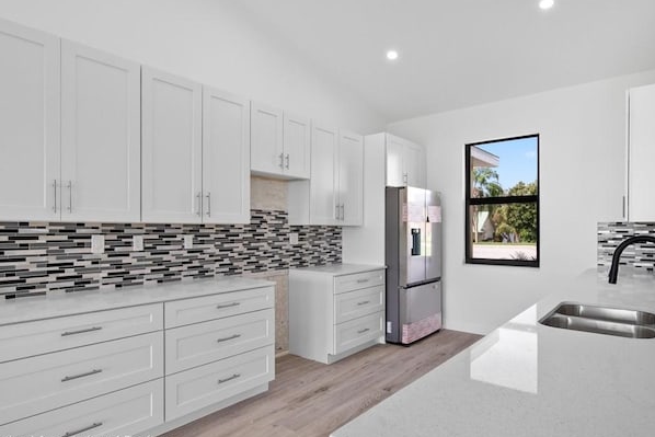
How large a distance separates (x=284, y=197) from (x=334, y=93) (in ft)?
4.60

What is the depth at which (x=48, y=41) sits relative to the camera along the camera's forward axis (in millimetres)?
2098

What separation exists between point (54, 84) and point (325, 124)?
7.69ft

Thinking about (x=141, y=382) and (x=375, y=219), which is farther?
(x=375, y=219)

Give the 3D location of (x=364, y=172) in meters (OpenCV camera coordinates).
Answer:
(0.41, -0.51, 4.44)

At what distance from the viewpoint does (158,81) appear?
8.42 ft

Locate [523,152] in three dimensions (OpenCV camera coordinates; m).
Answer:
(2.17, -0.73, 4.44)

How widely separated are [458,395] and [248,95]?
10.8 ft

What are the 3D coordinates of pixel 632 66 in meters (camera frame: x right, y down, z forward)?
(2.75, -1.37, 3.62)

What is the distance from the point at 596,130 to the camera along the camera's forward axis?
3.88m

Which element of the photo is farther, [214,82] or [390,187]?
[390,187]

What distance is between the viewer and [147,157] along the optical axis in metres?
2.50

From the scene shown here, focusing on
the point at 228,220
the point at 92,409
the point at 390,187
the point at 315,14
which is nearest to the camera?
the point at 92,409

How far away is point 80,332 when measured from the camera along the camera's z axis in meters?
1.98

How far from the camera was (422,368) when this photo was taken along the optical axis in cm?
352

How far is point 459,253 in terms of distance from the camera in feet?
15.4

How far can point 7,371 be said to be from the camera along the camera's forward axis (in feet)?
5.78

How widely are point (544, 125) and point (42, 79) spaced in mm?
4310

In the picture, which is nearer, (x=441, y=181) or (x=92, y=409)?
(x=92, y=409)

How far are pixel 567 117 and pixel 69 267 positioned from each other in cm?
452

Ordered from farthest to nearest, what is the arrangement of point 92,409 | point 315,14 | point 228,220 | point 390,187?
point 390,187 → point 315,14 → point 228,220 → point 92,409

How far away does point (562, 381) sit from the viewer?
3.07ft

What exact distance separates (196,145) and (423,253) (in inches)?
105
